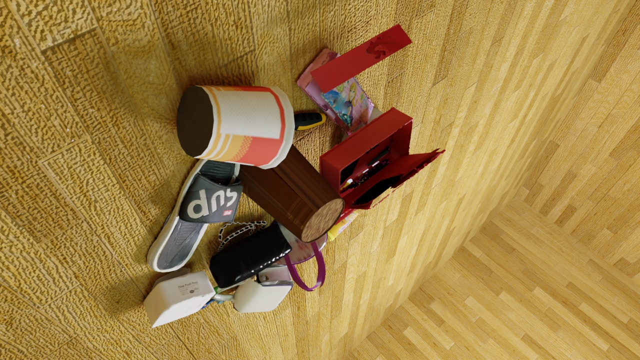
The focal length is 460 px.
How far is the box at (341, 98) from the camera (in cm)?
84.7
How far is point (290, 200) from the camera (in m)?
0.750
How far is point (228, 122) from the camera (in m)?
0.582
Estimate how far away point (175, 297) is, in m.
0.830
